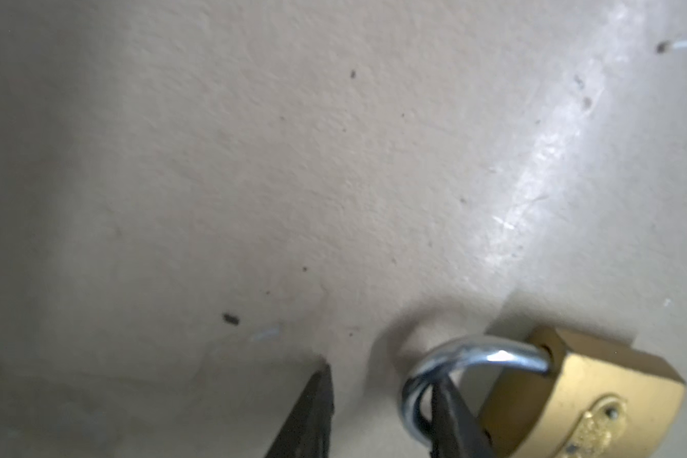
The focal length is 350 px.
In a left-right mirrored copy of the photo, which side of the brass padlock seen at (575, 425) is the steel shackle on, right or left? Answer in JSON.
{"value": "right"}

For an observer opposite the camera and looking at it, does the steel shackle appear to the left of the brass padlock? Answer in JSON.
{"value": "no"}

